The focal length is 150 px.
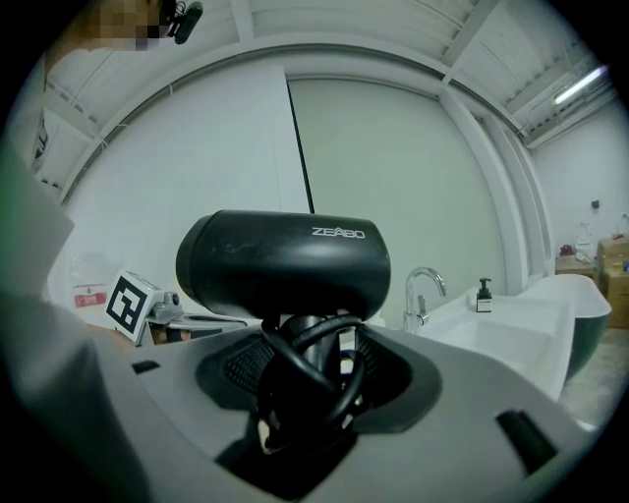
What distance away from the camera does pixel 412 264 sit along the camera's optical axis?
0.66 metres

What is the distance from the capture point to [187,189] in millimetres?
484

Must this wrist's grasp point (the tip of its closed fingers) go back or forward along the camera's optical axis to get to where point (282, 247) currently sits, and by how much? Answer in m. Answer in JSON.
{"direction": "back", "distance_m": 0.019}

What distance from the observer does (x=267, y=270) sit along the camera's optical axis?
84mm

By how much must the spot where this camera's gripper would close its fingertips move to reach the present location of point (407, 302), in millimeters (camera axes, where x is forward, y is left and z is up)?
(324, -303, -114)

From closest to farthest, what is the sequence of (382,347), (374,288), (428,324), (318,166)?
(382,347)
(374,288)
(428,324)
(318,166)

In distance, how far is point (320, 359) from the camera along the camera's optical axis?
0.273ft

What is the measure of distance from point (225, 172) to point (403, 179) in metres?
0.88

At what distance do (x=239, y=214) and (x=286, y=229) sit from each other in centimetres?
3.8

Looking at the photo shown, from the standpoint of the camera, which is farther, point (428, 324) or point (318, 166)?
point (318, 166)

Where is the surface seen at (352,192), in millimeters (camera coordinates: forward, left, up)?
(677, -169, 286)

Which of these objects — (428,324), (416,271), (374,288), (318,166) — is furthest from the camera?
(318,166)

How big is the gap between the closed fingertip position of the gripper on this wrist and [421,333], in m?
0.56

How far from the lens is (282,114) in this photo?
1.773ft

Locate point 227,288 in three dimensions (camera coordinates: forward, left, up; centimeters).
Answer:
(8.4, 5.6, -2.3)

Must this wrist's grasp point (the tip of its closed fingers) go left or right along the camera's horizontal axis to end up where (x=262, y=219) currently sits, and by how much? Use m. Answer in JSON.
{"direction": "left", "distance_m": 0.030}

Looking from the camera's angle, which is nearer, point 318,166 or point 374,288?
point 374,288

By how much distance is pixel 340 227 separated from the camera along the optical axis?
0.10 m

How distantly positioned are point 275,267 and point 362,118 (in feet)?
3.77

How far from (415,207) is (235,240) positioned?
87.5 centimetres

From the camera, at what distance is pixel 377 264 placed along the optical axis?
0.09m

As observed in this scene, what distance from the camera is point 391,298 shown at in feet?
2.09

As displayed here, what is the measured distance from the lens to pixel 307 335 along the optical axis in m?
0.09

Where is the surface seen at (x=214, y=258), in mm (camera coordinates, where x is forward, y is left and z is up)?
(81, 63, -5)

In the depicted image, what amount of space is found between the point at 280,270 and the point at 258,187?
0.52 metres

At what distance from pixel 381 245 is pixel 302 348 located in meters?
0.09
